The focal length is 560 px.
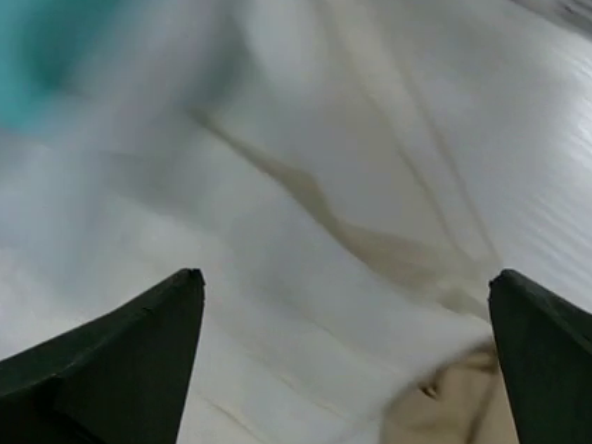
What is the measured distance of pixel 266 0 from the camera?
0.231m

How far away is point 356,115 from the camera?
0.765 ft

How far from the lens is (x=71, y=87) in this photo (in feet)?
0.778

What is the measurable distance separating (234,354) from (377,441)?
3.52 inches

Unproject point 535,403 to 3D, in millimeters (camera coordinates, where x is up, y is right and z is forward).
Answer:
(-38, 50, 112)

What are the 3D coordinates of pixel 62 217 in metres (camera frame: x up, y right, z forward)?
(0.003, -0.113, 0.282)

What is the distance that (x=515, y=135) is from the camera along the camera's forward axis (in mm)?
220

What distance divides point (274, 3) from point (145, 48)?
0.057m

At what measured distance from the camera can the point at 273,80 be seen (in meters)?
0.228

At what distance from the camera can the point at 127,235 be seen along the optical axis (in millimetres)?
267

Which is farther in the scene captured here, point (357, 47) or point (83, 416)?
point (357, 47)

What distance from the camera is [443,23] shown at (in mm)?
217

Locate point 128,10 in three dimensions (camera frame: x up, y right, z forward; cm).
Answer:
(8.6, -6.7, 22.8)

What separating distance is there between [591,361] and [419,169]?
15.7 cm

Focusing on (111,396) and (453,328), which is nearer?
(111,396)

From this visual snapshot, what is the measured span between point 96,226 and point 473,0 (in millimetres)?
199

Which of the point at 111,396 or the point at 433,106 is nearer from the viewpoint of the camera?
the point at 111,396

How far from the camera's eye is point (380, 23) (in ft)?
0.742

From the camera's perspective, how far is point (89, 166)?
0.265 meters

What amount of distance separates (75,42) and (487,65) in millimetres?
167
